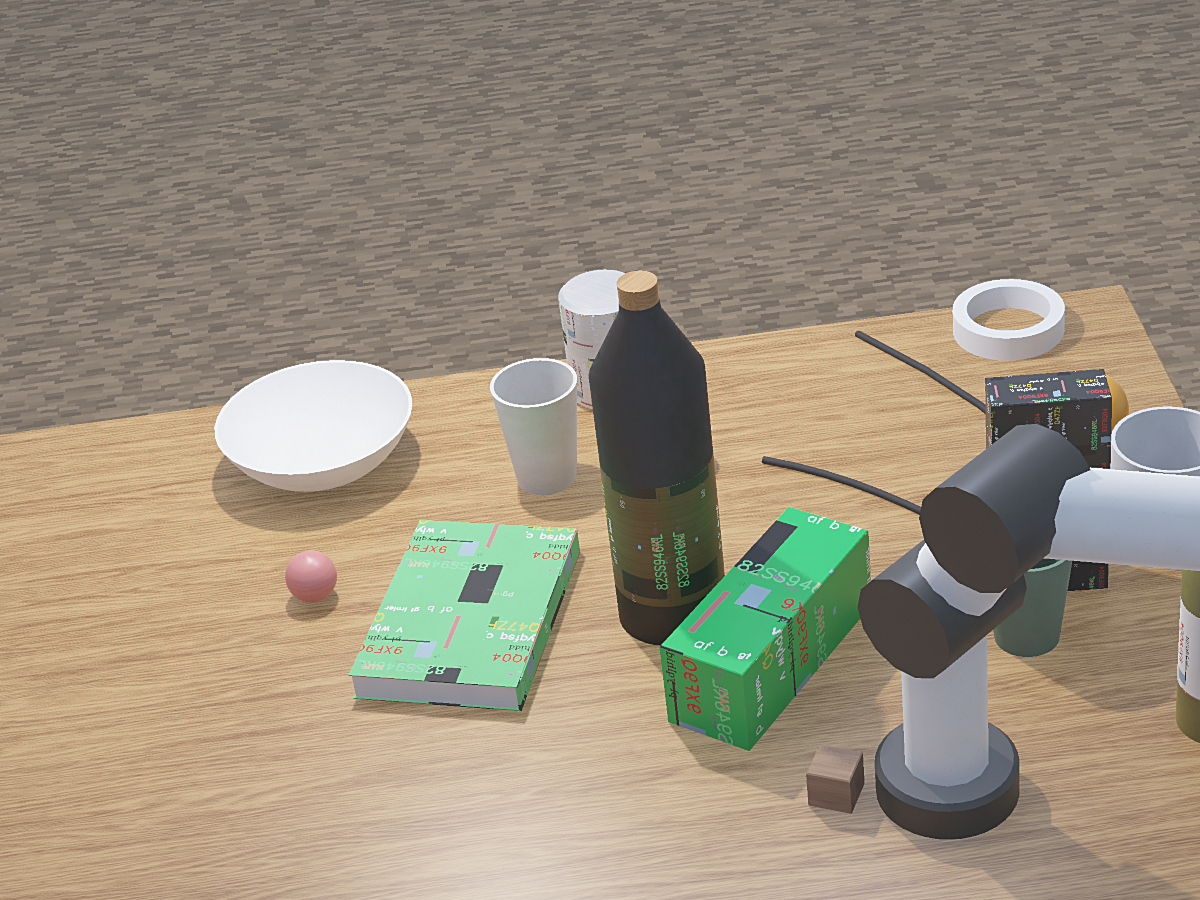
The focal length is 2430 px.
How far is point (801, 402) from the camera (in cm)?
217.5
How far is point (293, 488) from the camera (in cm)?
210.3
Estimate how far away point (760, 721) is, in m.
1.81
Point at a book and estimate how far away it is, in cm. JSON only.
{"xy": [467, 615], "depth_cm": 193.6}
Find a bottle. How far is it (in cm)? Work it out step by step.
Pixel: (655, 464)
Endpoints: (600, 464), (712, 450)
Size in pixels = √((712 − 600)² + (464 − 450)²) = 113 px
True size ≈ 8.6 cm
Distance from the camera = focal length × true size ÷ size in pixels = 2430 × 8.6 ÷ 113 = 184.9 cm
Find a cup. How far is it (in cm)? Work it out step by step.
Pixel: (539, 422)
Endpoints: (533, 359), (533, 493)
Size in pixels = 493 − 359 = 134 px
True size ≈ 11.6 cm
Distance from the camera = focal length × true size ÷ size in pixels = 2430 × 11.6 ÷ 134 = 210.4 cm
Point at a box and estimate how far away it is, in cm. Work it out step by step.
Pixel: (765, 628)
Endpoints: (681, 726), (850, 525)
Size in pixels = √((850 − 681)² + (726 − 525)²) = 263 px
True size ≈ 20.9 cm
Distance from the camera = focal length × true size ÷ size in pixels = 2430 × 20.9 ÷ 263 = 193.1 cm
